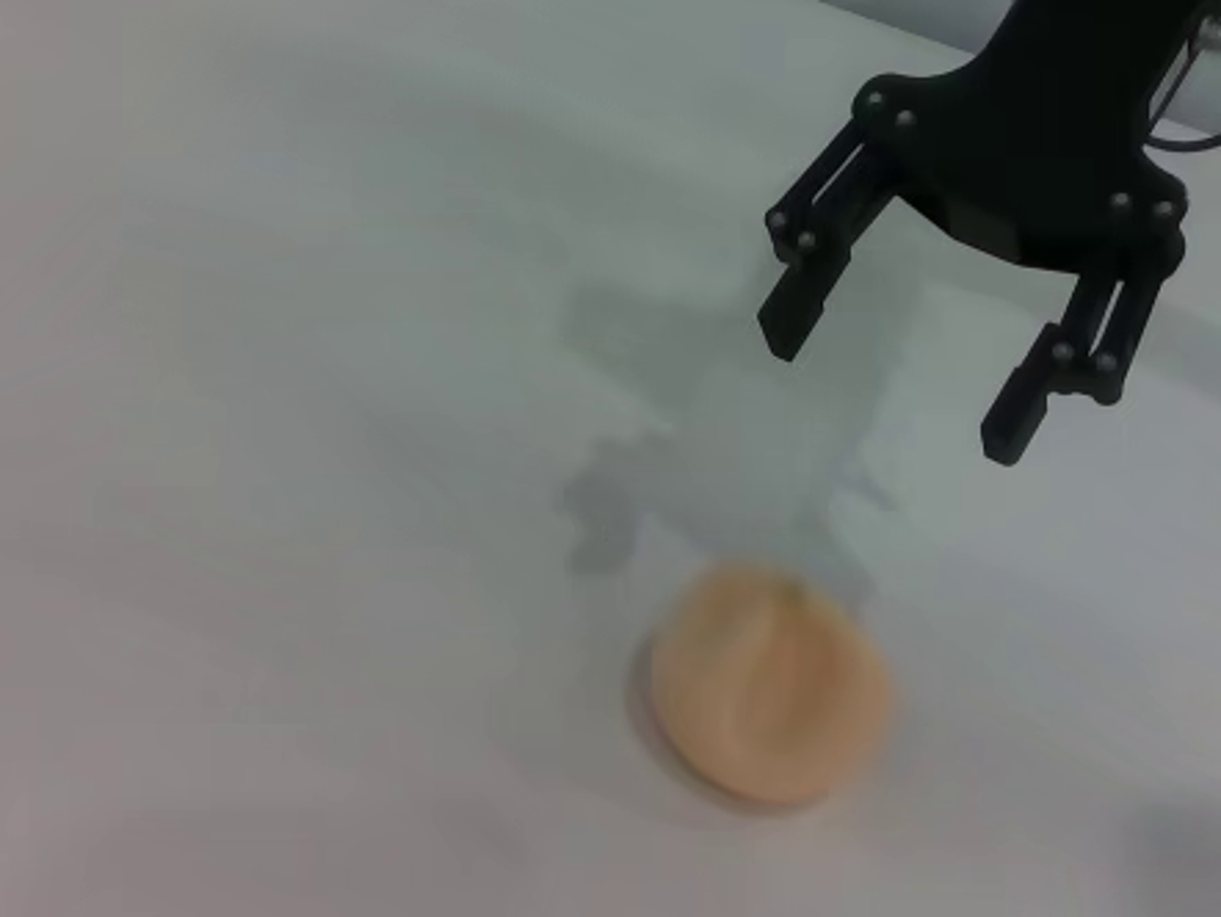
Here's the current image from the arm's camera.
the pastry at 766,683 width	67 millimetres
lens-to-pastry at 766,683 distance	455 millimetres
